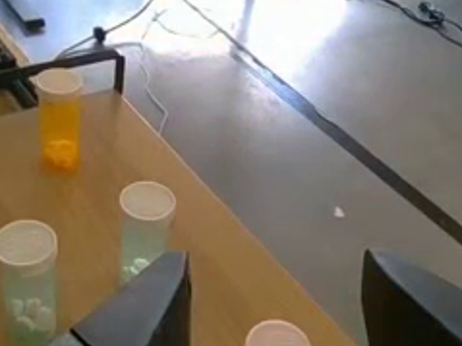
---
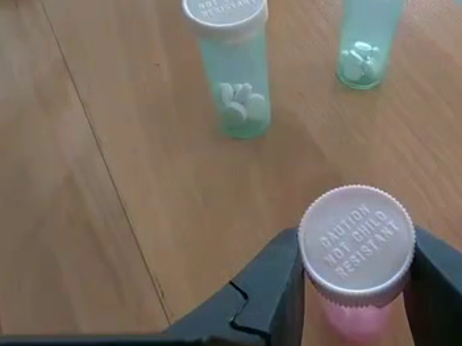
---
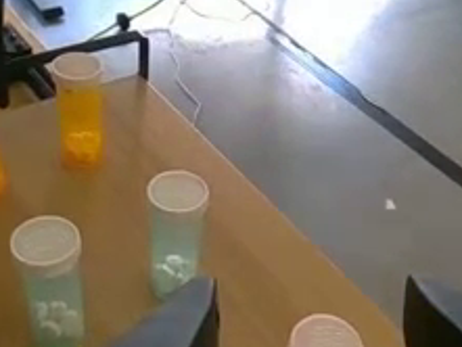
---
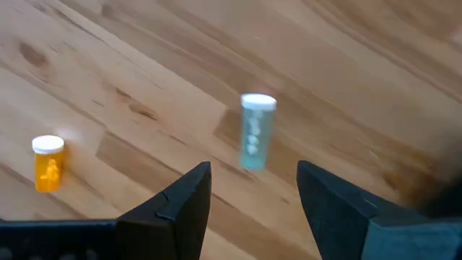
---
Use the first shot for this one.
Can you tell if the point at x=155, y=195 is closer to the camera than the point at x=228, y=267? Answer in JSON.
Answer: {"value": true}
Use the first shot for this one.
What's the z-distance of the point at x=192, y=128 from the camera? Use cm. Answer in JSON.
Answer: {"value_cm": 202.8}
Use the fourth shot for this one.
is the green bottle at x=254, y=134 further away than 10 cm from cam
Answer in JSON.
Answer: {"value": true}
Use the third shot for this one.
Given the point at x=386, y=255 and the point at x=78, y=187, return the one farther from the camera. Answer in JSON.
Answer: {"value": "point at x=386, y=255"}
